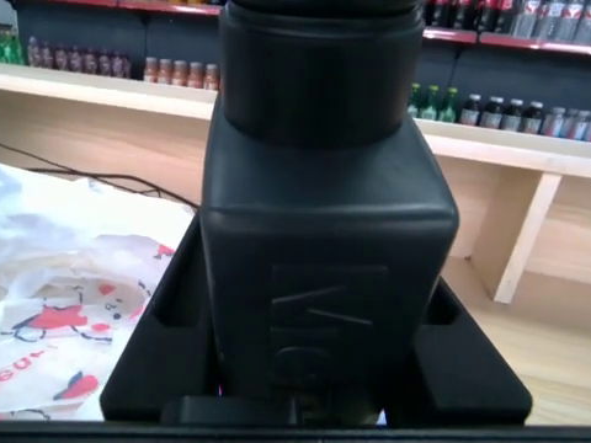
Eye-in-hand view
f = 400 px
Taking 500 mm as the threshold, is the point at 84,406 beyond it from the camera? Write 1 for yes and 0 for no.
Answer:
0
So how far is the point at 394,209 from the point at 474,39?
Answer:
1845 mm
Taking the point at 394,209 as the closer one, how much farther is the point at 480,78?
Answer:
1686 mm
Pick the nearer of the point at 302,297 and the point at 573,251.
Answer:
the point at 302,297
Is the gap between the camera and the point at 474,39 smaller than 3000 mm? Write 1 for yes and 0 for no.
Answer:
1
